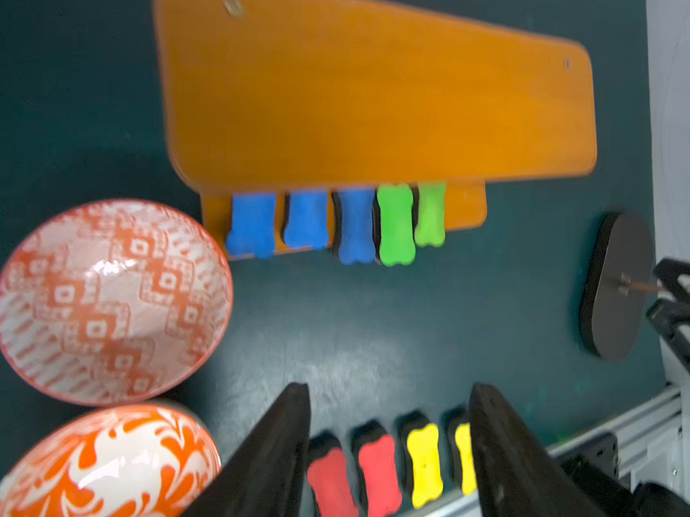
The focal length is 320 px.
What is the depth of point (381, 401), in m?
0.327
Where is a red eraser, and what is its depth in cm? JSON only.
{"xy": [326, 474], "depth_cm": 28.6}
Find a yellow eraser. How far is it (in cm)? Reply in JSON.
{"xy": [422, 440], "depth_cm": 32.8}
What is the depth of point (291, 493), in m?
0.078
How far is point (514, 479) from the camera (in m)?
0.065
